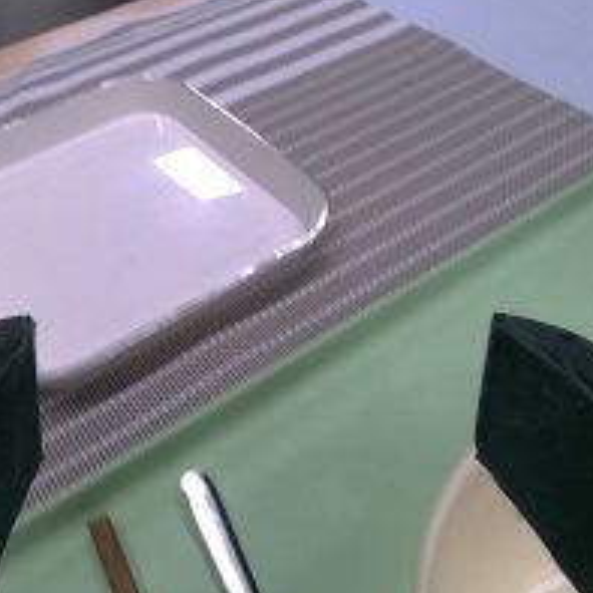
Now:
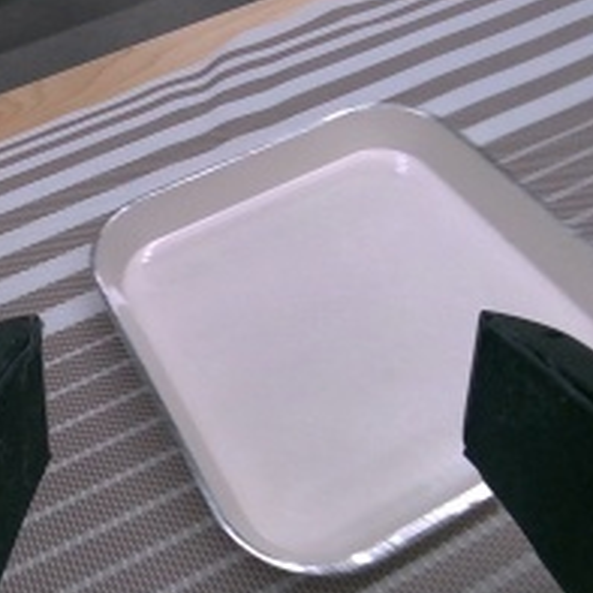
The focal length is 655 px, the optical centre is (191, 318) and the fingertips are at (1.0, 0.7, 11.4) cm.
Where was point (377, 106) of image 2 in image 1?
[141, 78]
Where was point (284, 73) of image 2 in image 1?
[75, 68]
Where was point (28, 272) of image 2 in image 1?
out of view
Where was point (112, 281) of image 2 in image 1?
out of view
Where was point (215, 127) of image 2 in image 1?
[13, 109]
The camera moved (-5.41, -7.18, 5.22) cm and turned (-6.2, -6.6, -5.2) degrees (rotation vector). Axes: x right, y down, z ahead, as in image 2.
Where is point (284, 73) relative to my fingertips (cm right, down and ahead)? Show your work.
Match in image 1: (75, 68)
Lens distortion: small
Corrected for the turn = (75, 68) rotated by (6.2, 6.6, 5.2) degrees = (175, -20)
Parallax in x = 175 − 284 = -109 px
Pixels from centre = 175 − 191 = -16 px
Depth = (focal length × move right − pixels from centre × move ahead) / parallax = (655 × (-5.41) − (-16) × 5.22) / (-109) = (-3543.55 − (-83.52)) / (-109) = -3460.03 / (-109) = 31.7 cm
Right of the camera = (x − centre x) × depth / focal length = (284 − 191) × 31.7 / 655 = 4.5 cm
Down from the camera = (y − centre y) × depth / focal length = (73 − 318) × 31.7 / 655 = -11.9 cm
Offset = (right, down, depth) − fingertips = (4.5, -11.9, 31.7) − (1.0, 0.7, 11.4) = (3.5, -12.6, 20.3) cm
Between the fingers? no
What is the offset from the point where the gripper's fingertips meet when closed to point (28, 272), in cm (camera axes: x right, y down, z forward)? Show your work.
Match in image 1: out of view, so can't triangulate
Depth by eye ≈ 25.8 cm
Right of the camera = (x − centre x) × depth / focal length = (28 − 191) × 25.8 / 655 = -6.4 cm
Down from the camera = (y − centre y) × depth / focal length = (272 − 318) × 25.8 / 655 = -1.8 cm
Offset = (right, down, depth) − fingertips = (-6.4, -1.8, 25.8) − (1.0, 0.7, 11.4) = (-7.4, -2.5, 14.4) cm
Between the fingers? no
